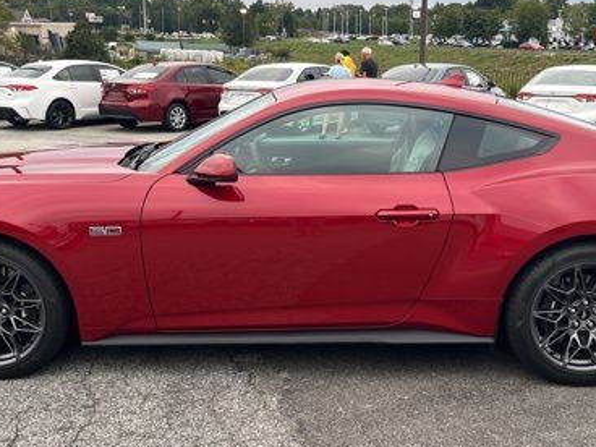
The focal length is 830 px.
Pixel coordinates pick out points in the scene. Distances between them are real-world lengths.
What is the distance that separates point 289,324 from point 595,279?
1476mm

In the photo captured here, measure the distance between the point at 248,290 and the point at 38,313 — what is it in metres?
1.01

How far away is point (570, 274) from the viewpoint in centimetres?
389

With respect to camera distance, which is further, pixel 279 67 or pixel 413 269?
pixel 279 67

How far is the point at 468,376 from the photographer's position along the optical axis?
13.5ft

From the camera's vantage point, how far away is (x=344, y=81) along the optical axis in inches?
171

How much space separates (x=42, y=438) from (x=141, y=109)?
1345 cm

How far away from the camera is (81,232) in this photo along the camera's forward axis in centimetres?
382

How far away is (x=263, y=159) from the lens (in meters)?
3.97

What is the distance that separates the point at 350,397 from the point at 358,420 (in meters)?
0.25

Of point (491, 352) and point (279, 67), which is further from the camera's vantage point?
point (279, 67)

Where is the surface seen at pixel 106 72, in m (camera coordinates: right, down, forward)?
(-4.11, -3.24, 17.93)

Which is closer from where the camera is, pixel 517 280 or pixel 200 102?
pixel 517 280

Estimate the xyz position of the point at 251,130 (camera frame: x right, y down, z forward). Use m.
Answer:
(-0.22, -0.45, 4.00)

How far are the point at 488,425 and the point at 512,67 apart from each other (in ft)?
232

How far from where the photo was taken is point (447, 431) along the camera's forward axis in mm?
3501

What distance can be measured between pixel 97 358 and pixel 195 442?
1.11 metres

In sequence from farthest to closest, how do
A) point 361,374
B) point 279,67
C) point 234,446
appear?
point 279,67 > point 361,374 > point 234,446

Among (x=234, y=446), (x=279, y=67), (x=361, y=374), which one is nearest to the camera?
(x=234, y=446)

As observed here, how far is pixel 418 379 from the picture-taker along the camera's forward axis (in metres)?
4.05

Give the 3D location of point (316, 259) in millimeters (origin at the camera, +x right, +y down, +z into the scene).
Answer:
(87, 171, 3845)

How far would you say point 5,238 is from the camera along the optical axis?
390 cm

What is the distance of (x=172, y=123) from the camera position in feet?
55.7
